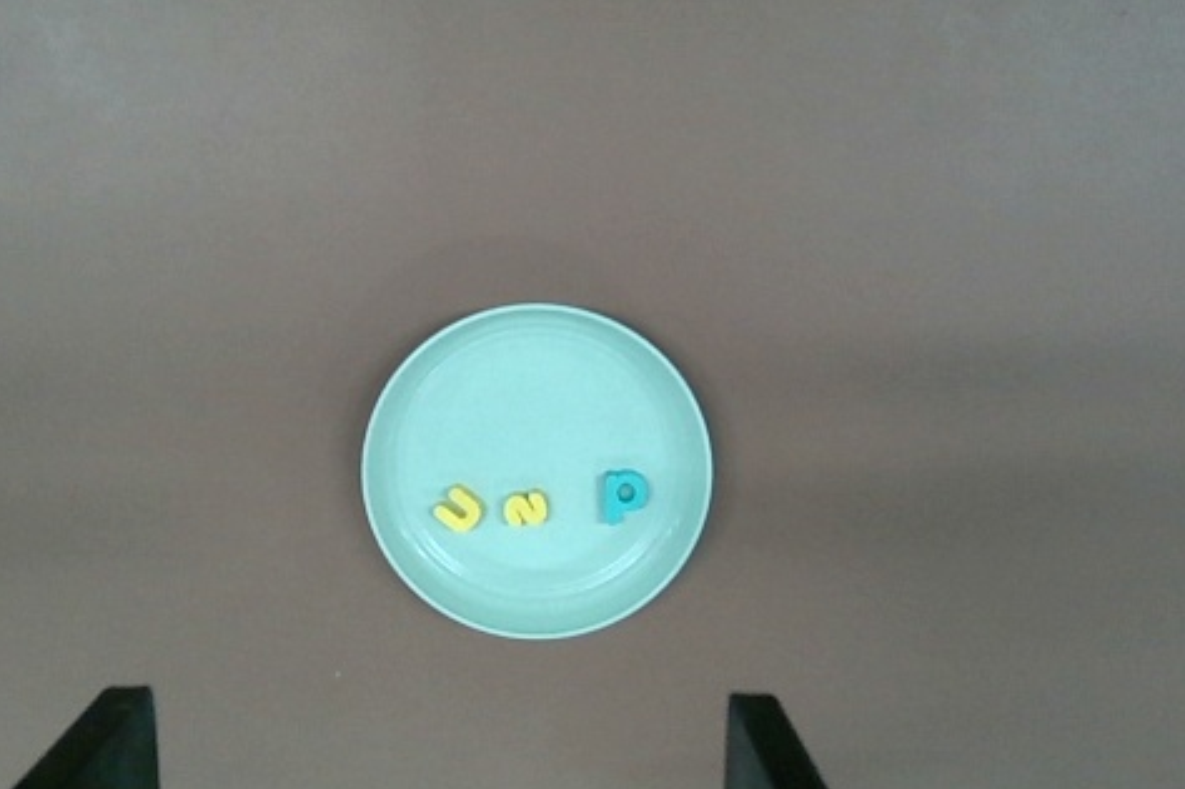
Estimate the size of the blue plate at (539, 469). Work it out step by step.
Physical size: about 19.6 cm
Edges: (364, 470), (710, 470)
Size in pixels = 710 - 364 = 346 px
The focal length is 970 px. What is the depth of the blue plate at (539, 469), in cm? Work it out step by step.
Distance = focal length * physical size / size in pixels = 970 * 19.6 / 346 = 54.9 cm
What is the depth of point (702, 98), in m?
0.528
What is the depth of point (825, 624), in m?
0.588
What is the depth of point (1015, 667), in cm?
58.9
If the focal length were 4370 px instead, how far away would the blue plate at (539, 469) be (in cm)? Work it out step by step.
Distance = focal length * physical size / size in pixels = 4370 * 19.6 / 346 = 247.5 cm
